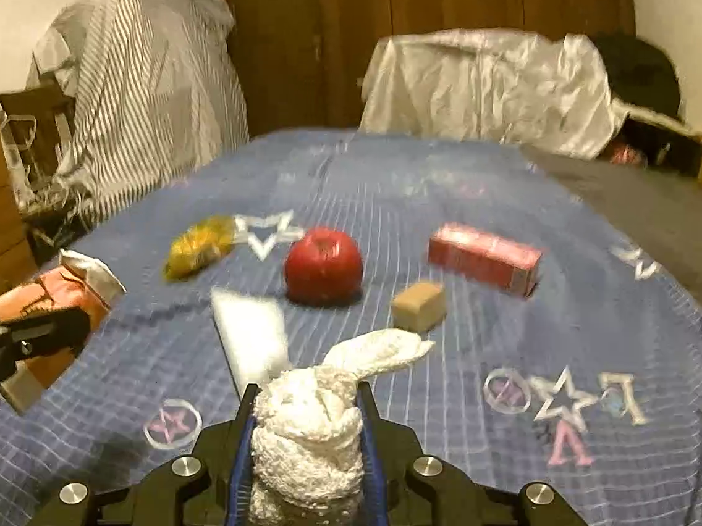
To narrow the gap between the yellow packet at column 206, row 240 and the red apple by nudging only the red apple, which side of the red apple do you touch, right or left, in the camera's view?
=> right
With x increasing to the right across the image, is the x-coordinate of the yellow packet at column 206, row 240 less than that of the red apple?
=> yes
